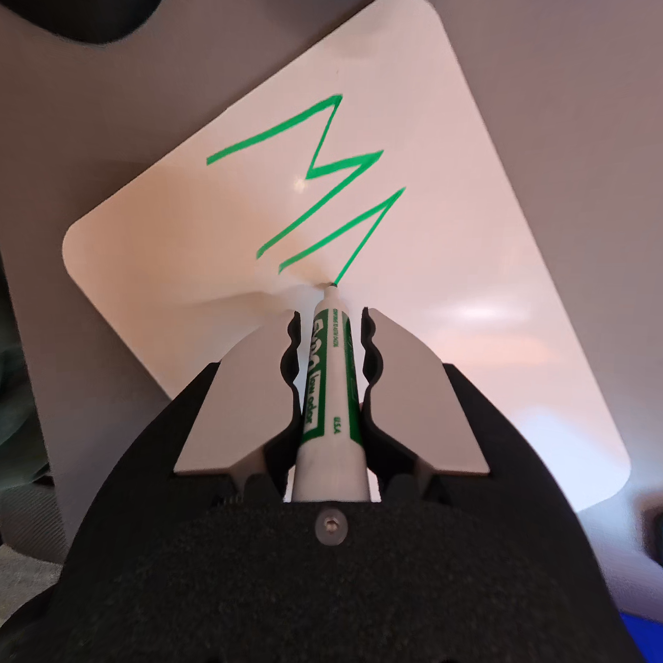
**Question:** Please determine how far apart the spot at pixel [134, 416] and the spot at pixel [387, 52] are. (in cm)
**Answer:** Around 24.6 cm.

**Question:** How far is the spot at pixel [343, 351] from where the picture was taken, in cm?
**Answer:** Around 9.8 cm.

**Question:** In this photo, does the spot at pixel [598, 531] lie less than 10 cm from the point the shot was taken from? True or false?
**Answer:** False.

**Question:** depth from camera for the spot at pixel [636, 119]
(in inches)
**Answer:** Around 5.6 in.

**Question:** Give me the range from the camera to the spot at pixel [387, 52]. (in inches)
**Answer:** Around 5.3 in.

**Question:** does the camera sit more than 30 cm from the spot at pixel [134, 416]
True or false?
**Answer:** False.

